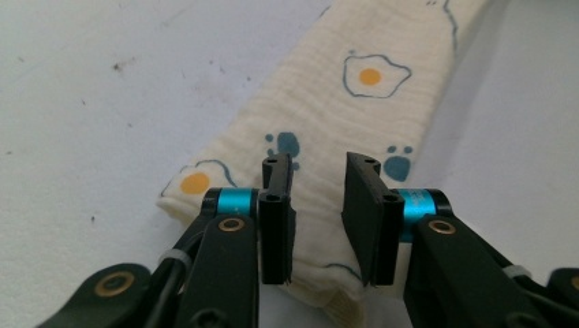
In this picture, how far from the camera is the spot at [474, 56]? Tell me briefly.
The depth of the spot at [474, 56] is 16.7 centimetres.
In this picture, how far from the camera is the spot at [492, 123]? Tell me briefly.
The depth of the spot at [492, 123] is 14.5 centimetres.
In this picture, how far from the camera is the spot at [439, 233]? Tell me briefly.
The depth of the spot at [439, 233] is 6.8 centimetres.
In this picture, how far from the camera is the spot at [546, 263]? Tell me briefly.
The depth of the spot at [546, 263] is 11.3 centimetres.
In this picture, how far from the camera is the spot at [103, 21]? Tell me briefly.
The depth of the spot at [103, 21] is 18.5 centimetres.
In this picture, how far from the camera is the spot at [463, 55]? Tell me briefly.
The depth of the spot at [463, 55] is 16.7 centimetres.
